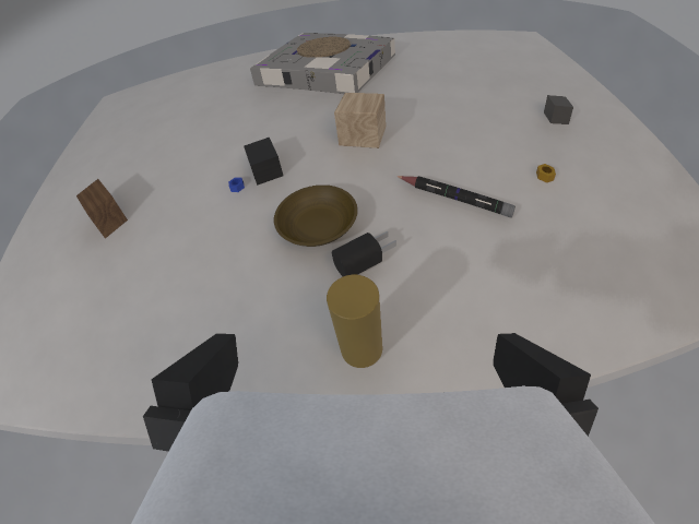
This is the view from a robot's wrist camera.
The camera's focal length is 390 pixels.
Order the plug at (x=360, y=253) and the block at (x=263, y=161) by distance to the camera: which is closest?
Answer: plug
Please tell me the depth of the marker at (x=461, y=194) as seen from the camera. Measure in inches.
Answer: 14.3
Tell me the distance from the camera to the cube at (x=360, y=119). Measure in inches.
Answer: 16.2
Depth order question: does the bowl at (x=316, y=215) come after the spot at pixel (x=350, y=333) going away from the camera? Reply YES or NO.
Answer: YES
